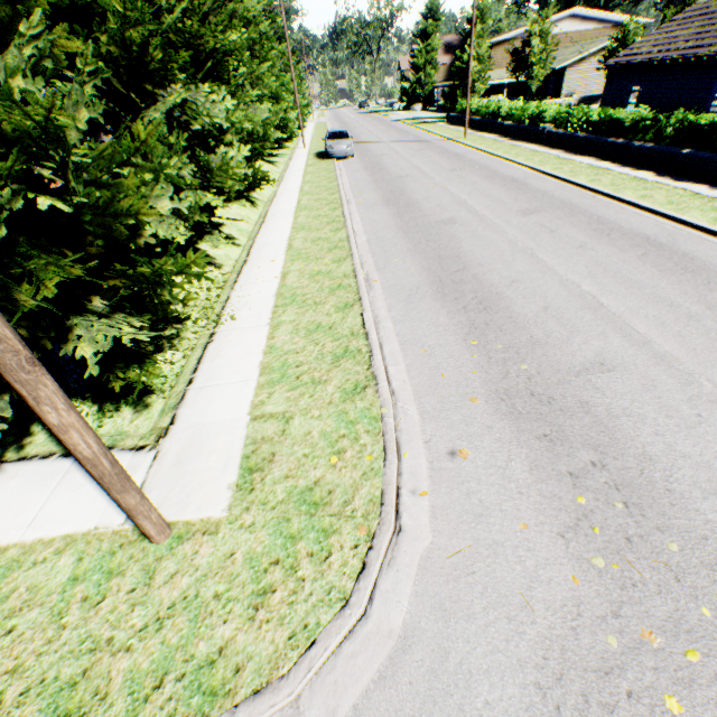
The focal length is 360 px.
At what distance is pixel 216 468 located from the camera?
4.56m

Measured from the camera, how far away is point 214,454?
4.75 m

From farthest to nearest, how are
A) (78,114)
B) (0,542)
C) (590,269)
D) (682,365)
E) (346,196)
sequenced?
1. (346,196)
2. (590,269)
3. (682,365)
4. (78,114)
5. (0,542)

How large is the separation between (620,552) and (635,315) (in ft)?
15.7

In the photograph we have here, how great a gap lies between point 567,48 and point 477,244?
5557 cm

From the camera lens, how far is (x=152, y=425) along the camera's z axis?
545 centimetres

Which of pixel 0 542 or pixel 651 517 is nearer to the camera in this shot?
pixel 651 517

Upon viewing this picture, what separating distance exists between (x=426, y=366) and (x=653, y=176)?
1411 cm

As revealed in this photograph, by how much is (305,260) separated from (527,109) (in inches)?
910

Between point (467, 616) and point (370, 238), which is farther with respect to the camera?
point (370, 238)

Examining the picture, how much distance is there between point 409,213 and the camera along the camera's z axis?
12961 millimetres

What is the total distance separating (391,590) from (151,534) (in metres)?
2.50

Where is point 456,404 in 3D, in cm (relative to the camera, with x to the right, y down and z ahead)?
(142, 67, 518)

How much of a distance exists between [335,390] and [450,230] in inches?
308

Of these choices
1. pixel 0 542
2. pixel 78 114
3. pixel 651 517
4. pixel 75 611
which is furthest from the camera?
pixel 78 114

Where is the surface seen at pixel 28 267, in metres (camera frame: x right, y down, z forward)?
(-3.33, -0.92, 3.61)

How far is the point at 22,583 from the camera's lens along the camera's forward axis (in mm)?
3637

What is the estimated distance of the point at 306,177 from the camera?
20.1 metres

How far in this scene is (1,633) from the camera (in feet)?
10.8

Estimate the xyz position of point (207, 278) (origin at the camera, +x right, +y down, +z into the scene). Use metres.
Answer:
(-2.28, -1.21, 5.43)

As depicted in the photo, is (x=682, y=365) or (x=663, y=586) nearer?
(x=663, y=586)

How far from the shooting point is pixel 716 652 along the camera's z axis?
2.77 meters

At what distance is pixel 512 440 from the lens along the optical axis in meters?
4.56
